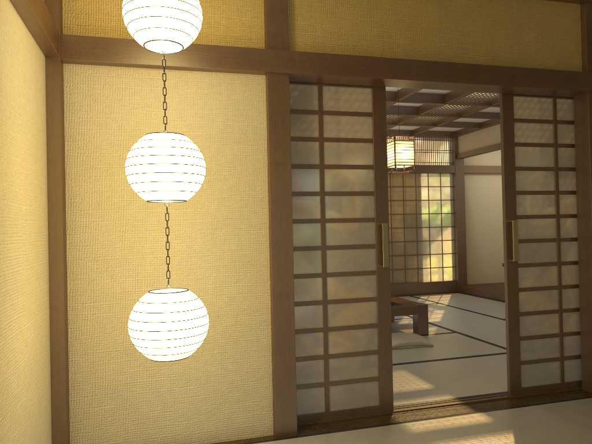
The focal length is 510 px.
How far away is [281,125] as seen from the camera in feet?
10.4

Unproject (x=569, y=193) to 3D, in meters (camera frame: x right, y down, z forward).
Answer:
(2.10, -0.22, 3.94)

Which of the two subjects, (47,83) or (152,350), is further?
(47,83)

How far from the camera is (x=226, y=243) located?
122 inches

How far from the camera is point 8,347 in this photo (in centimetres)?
198

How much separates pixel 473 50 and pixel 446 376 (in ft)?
8.46

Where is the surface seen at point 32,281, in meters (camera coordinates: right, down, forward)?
(-1.23, 0.28, 2.39)

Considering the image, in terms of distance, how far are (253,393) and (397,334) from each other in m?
2.80

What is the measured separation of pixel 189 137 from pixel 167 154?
2.91 feet

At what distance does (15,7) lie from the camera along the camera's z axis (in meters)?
2.16

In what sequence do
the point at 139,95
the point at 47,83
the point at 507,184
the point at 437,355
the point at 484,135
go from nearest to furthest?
the point at 47,83, the point at 139,95, the point at 507,184, the point at 437,355, the point at 484,135

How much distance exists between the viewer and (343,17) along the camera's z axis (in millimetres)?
3334

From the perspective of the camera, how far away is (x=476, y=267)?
31.8 ft

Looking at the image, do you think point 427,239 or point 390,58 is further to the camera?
point 427,239

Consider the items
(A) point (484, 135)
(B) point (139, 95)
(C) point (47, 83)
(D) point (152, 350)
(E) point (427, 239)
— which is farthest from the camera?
(E) point (427, 239)

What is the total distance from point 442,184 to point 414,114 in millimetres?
2338

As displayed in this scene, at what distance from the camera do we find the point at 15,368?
2.07 meters

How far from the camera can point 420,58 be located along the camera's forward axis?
11.4 ft

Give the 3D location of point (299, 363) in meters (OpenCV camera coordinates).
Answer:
(0.02, 0.92, 3.35)

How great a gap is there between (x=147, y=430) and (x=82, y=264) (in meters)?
1.03

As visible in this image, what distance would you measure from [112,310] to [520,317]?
286 centimetres

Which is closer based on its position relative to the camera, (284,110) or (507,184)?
(284,110)

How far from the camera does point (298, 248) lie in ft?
11.0
